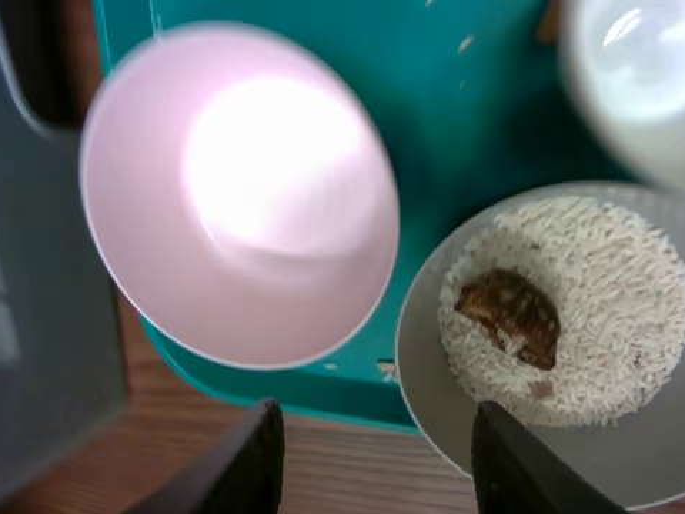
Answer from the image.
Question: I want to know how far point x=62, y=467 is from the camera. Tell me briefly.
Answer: The distance from the camera to point x=62, y=467 is 12.5 inches.

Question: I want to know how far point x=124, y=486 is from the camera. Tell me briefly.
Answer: The distance from the camera to point x=124, y=486 is 12.0 inches.

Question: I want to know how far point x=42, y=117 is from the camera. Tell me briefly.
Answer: The distance from the camera to point x=42, y=117 is 8.2 inches.

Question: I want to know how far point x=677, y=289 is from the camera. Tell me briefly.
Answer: The distance from the camera to point x=677, y=289 is 6.6 inches.

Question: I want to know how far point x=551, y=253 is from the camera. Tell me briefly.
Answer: The distance from the camera to point x=551, y=253 is 6.9 inches.

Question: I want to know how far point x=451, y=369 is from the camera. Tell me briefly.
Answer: The distance from the camera to point x=451, y=369 is 7.7 inches.

